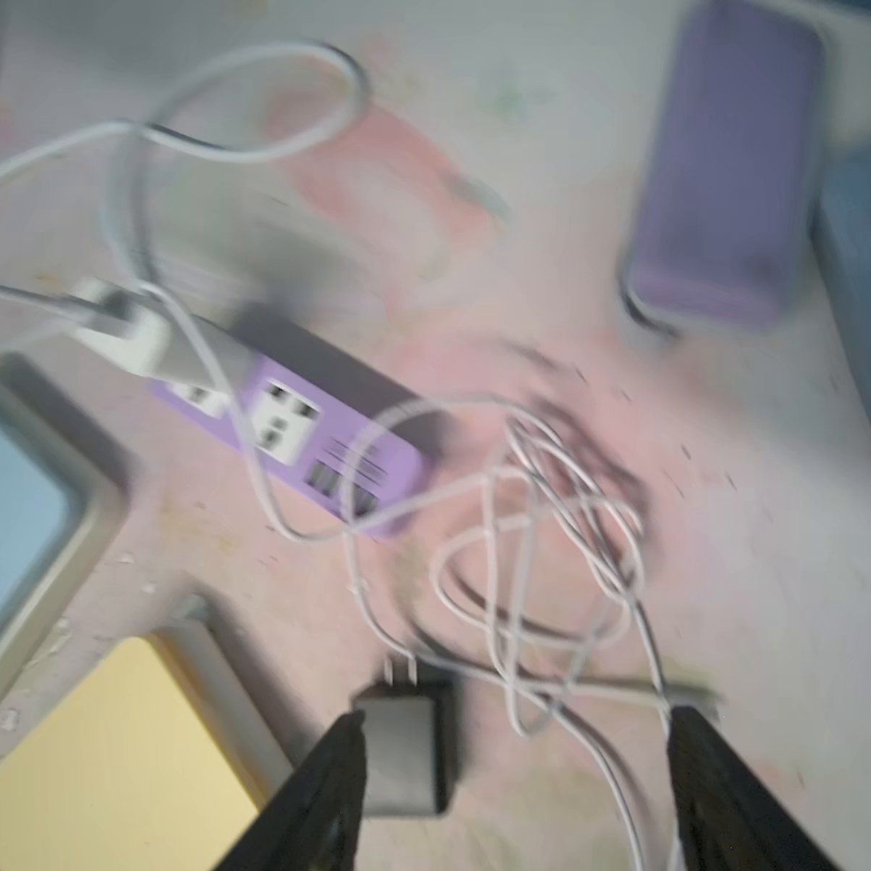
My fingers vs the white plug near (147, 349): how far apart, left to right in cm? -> 15.6 centimetres to the left
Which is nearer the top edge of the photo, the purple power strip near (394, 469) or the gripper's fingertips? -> the purple power strip near (394, 469)
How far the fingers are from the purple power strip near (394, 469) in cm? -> 16.9 centimetres
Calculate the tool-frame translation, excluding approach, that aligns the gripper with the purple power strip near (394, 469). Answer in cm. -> 5.8 centimetres to the left; 3.1 centimetres down
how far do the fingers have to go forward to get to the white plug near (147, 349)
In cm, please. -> 14.3 centimetres
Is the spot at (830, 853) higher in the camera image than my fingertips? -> no
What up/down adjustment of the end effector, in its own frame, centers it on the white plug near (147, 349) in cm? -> 3.0 centimetres up
